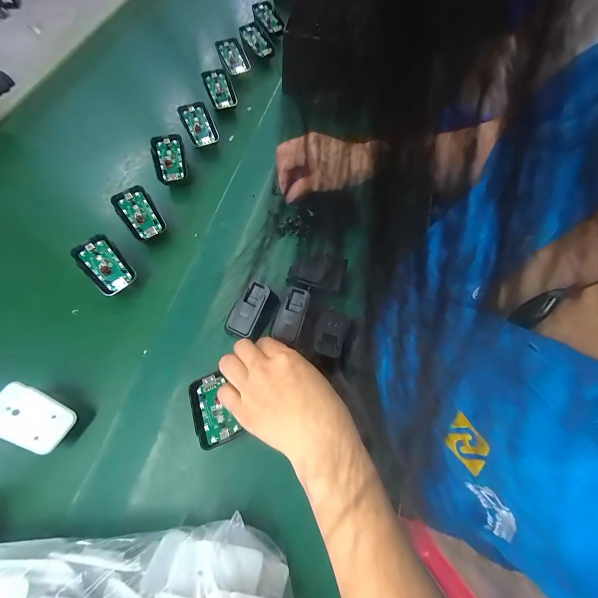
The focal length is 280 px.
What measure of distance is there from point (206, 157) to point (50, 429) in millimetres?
390

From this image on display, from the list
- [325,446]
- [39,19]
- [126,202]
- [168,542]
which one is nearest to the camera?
[325,446]

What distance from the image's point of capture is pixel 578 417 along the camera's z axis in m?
0.10

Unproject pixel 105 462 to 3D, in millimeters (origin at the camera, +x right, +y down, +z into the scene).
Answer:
(-192, 163, 274)

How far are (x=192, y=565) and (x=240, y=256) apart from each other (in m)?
0.31

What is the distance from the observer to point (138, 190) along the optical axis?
35.7 centimetres

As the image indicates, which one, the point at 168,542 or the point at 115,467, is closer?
the point at 168,542

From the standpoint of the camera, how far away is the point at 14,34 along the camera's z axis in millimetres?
584

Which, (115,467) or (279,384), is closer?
(279,384)

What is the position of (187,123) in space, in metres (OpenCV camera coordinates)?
(-0.169, -0.267, 0.419)

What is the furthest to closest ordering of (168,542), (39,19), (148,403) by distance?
(39,19), (148,403), (168,542)

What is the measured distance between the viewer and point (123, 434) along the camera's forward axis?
286mm

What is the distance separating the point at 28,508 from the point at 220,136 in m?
0.50

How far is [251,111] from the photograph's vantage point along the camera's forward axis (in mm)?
480

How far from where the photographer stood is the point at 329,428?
196 mm

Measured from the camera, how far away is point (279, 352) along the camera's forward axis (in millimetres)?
225

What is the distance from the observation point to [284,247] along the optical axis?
0.38m

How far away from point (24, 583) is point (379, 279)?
0.40 m

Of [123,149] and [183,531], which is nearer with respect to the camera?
[183,531]

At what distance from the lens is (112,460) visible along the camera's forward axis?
0.28 meters

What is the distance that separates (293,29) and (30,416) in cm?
60.4

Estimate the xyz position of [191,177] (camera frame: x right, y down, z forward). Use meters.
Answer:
(-0.161, -0.182, 0.411)

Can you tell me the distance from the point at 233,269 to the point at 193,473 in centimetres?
23.3
